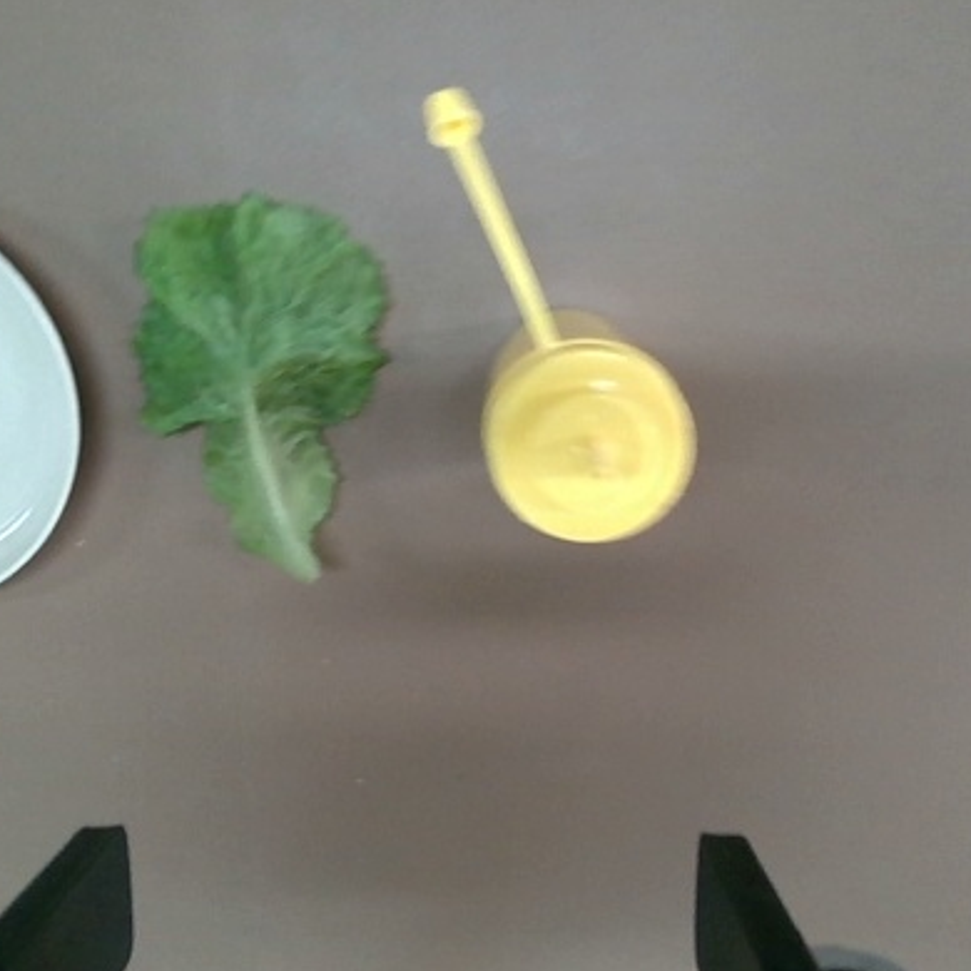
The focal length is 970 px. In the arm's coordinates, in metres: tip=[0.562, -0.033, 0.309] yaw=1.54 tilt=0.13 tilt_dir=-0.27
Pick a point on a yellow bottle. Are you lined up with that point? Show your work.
Yellow bottle: pixel (586, 434)
Where the gripper would land: (477, 475)
Offset right in the picture ≈ 0.039 m
Offset up in the picture ≈ 0.049 m
Picture right, in the arm's axes = (cos(yaw), sin(yaw)) = (cos(1.54), sin(1.54)) = (0.031, 1.000)
Picture up, in the arm's axes = (-sin(yaw), cos(yaw)) = (-1.000, 0.031)
Move = offset right × picture right + offset up × picture up = 0.039 × (0.031, 1.000) + 0.049 × (-1.000, 0.031) = (-0.048, 0.041) m
Target = tip + move = (0.562, -0.033) + (-0.048, 0.041) = (0.514, 0.008) m
Length of the move = √((-0.048)² + 0.041²) = 0.063 m
Lined up (within 0.02 m)? 0.063 ≥ 0.02, so no
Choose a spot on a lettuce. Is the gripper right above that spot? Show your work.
Lettuce: pixel (260, 367)
Where the gripper would land: (477, 475)
Offset right in the picture ≈ -0.097 m
Offset up in the picture ≈ 0.055 m
Picture right, in the arm's axes = (cos(yaw), sin(yaw)) = (cos(1.54), sin(1.54)) = (0.031, 1.000)
Picture up, in the arm's axes = (-sin(yaw), cos(yaw)) = (-1.000, 0.031)
Move = offset right × picture right + offset up × picture up = -0.097 × (0.031, 1.000) + 0.055 × (-1.000, 0.031) = (-0.058, -0.095) m
Target = tip + move = (0.562, -0.033) + (-0.058, -0.095) = (0.504, -0.128) m
Length of the move = √((-0.058)² + (-0.095)²) = 0.111 m
Lined up (within 0.02 m)? 0.111 ≥ 0.02, so no
